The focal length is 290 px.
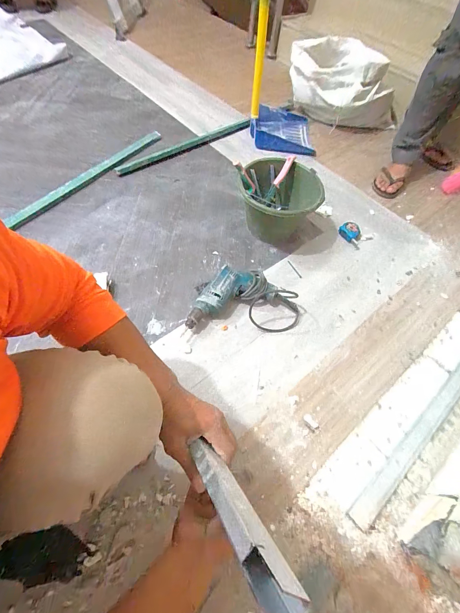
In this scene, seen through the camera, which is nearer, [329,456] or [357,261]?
[329,456]

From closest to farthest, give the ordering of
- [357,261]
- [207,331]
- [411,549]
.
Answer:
[411,549], [207,331], [357,261]

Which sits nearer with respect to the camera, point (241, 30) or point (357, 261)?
point (357, 261)

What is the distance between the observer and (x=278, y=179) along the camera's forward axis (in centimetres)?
87.8

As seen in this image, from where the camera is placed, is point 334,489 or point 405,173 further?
point 405,173

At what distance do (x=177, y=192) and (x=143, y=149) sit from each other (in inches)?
10.92

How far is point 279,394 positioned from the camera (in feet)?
2.224

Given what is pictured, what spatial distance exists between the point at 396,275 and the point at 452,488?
567 millimetres

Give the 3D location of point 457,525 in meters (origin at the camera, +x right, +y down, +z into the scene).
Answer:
(0.361, 0.350, 0.456)

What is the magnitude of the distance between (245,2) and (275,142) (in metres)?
1.034

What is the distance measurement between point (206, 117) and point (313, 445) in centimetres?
139.7

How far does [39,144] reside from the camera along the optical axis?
3.757 feet

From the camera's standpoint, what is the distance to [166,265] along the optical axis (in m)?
0.848

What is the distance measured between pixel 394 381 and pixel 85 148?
1.354 m

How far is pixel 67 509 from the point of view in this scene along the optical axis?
0.262 metres

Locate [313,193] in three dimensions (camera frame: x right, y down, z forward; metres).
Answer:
(0.238, -0.320, 0.812)

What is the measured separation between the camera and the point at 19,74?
4.649ft

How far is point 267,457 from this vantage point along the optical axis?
1.975ft

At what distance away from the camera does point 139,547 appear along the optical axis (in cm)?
51.2

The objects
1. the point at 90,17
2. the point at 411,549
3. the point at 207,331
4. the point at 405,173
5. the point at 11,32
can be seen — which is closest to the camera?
the point at 411,549

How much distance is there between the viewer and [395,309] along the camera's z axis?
822 mm

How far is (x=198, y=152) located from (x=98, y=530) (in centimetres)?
121.5

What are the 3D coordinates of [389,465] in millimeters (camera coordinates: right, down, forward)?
(332, 331, 597)
